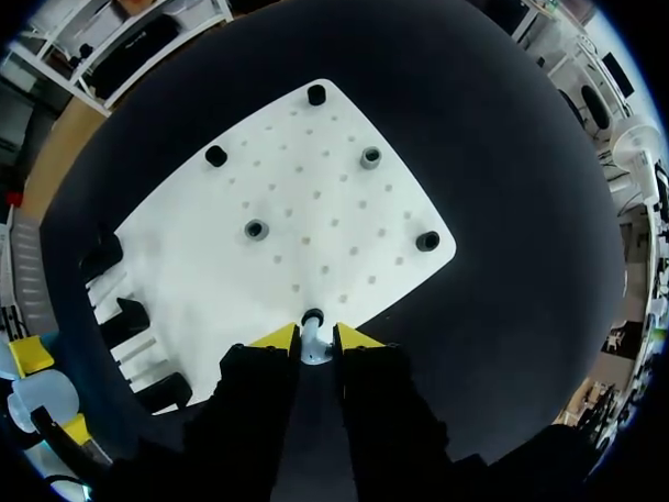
Quick check: how far is point (363, 138) from point (194, 160)?
1: 121 mm
2: 64 mm
1

Point (475, 230) is how far from the camera?
1: 38 mm
2: 143 mm
3: 74 mm
2

Give the depth of point (363, 138) relative to the camera.
1: 86 mm
2: 141 mm
3: 231 mm
2

